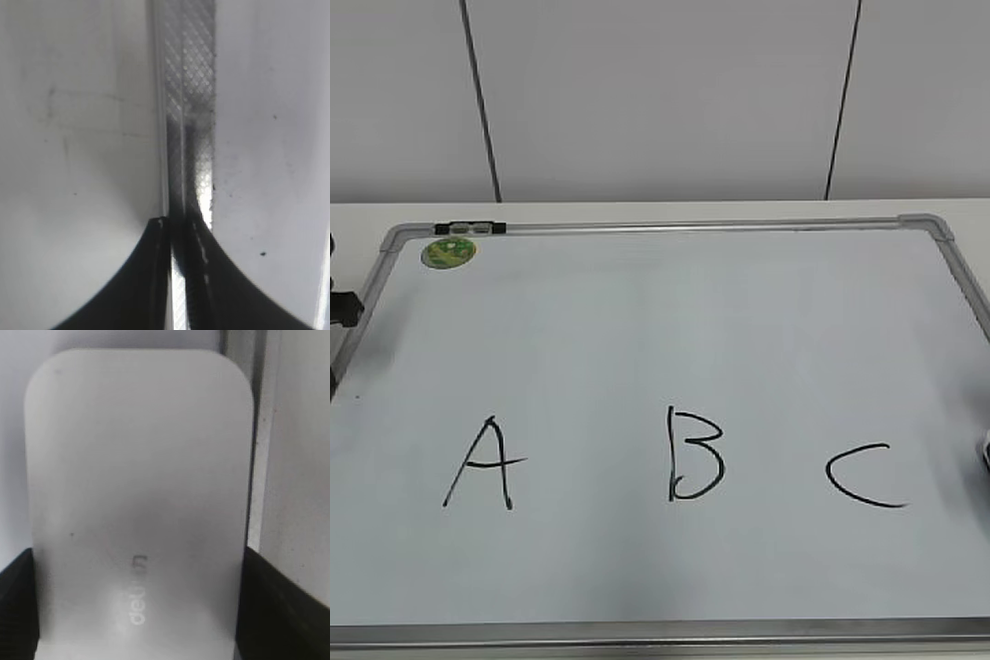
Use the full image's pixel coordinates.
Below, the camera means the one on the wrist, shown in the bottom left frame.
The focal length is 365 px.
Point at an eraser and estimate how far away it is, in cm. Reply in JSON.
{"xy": [139, 479], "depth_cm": 9.8}
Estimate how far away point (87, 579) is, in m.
0.103
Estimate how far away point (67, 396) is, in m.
0.094
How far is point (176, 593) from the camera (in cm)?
10.4
